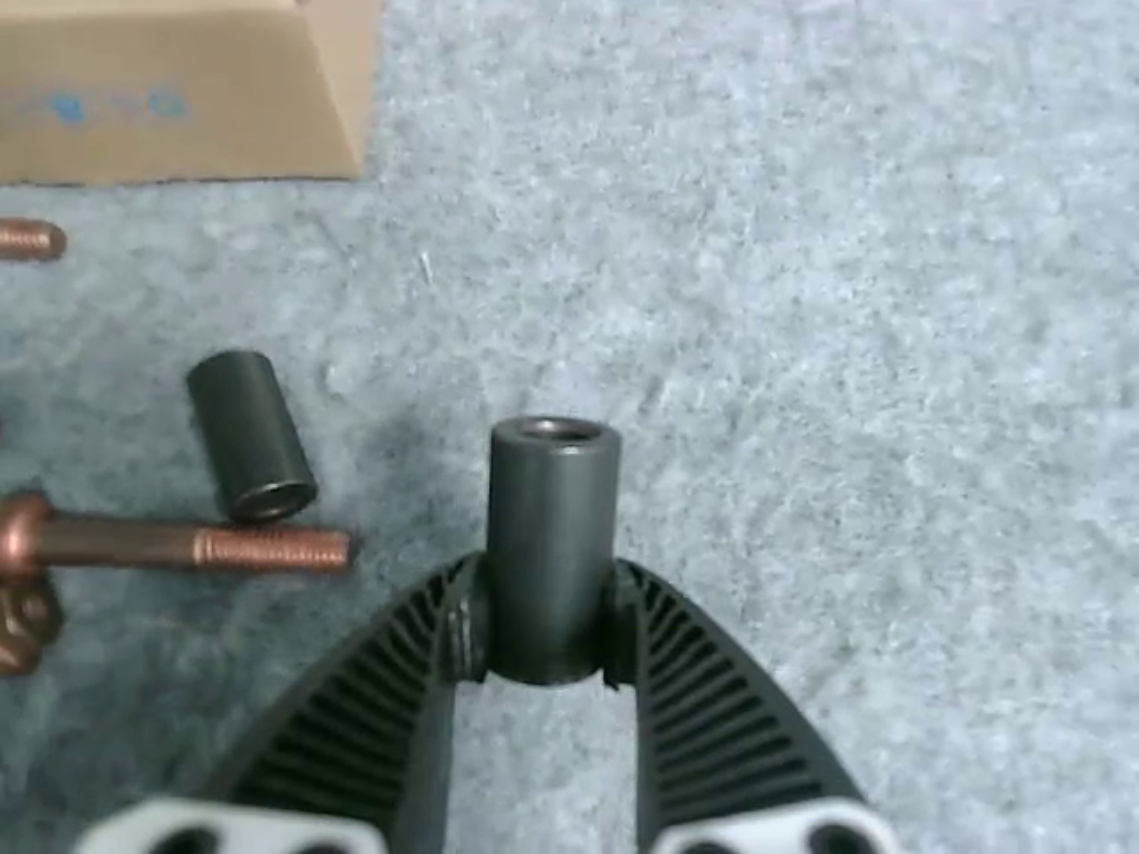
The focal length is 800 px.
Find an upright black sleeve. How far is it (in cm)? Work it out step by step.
Pixel: (554, 523)
Edge pixels: (545, 685), (556, 417)
Span in the image = sqrt((556 - 545)^2 + (685 - 417)^2) = 268 px
Real span: about 4.0 cm
Depth = focal length * real span / span in the image = 800 * 4.0 / 268 = 11.9 cm
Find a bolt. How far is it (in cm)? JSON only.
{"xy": [187, 543], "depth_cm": 16.4}
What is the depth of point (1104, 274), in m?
0.197
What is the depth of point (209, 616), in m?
0.164
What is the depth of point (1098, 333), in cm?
19.0
